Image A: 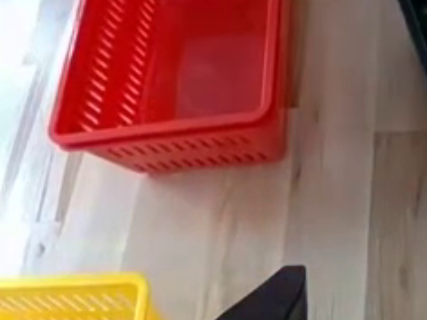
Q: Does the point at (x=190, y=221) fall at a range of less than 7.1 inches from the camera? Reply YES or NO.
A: NO
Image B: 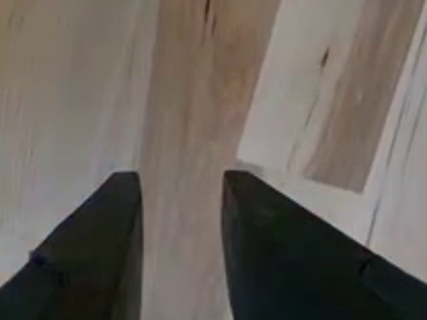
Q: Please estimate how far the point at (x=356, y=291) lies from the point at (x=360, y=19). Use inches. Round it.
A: 7 inches
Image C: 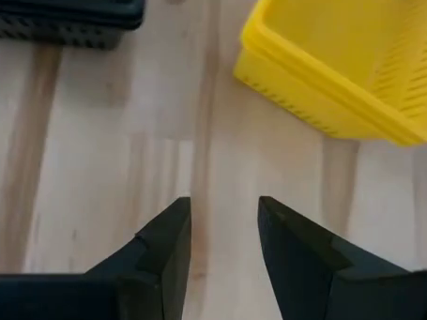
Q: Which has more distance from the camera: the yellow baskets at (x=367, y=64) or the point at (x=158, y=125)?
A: the yellow baskets at (x=367, y=64)
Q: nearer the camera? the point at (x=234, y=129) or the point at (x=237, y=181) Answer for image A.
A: the point at (x=234, y=129)
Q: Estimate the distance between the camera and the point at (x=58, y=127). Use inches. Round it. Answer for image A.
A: 13 inches
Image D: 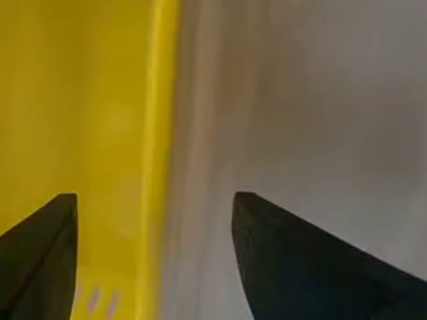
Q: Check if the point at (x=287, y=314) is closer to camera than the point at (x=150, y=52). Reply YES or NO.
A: YES
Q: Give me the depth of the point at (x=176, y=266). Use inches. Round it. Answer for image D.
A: 7 inches
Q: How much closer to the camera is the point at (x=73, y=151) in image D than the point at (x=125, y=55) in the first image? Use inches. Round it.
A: 8 inches
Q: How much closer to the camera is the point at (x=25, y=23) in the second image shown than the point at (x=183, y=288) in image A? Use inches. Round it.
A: 4 inches
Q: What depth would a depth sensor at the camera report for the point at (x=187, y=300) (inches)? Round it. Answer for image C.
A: 7 inches
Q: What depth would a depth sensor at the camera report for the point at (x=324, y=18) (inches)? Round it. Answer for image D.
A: 6 inches
